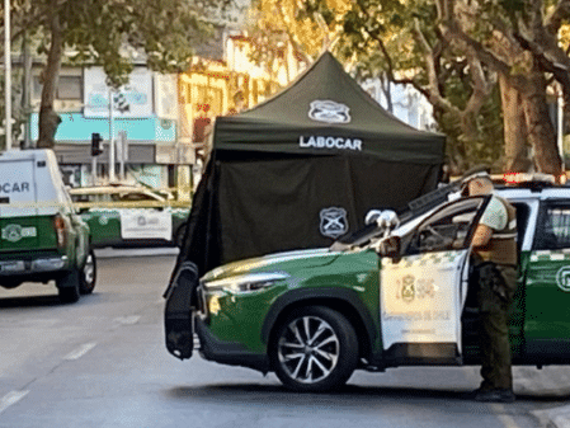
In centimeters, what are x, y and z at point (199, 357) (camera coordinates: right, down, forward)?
(-74, 124, 1954)

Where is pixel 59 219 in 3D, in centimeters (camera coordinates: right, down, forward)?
(-317, 7, 3177)

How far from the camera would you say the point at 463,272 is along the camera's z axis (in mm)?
17106

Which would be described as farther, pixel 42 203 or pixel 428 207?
pixel 42 203

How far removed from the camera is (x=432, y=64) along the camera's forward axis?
52176 millimetres

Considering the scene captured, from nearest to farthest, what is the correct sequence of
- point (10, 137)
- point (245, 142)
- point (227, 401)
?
1. point (227, 401)
2. point (245, 142)
3. point (10, 137)

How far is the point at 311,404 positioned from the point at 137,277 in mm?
23980

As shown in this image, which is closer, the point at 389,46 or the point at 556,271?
the point at 556,271

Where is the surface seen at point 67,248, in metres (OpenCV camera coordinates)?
(-3.05, 0.48, 31.81)

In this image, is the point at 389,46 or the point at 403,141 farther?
the point at 389,46

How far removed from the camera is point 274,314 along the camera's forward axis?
682 inches

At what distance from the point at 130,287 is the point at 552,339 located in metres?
19.5

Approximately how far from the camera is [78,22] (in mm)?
56837

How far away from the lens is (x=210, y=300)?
17.6m

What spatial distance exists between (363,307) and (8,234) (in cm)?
1464

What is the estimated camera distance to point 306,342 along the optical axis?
57.2 ft

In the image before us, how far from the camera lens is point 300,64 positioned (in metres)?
78.2

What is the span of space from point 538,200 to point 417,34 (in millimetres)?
34599

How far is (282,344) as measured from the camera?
17455mm

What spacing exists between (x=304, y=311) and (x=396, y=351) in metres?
0.78

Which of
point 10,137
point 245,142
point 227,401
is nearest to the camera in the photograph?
point 227,401

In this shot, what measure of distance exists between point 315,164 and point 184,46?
3116 cm

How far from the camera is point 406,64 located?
65.1 m
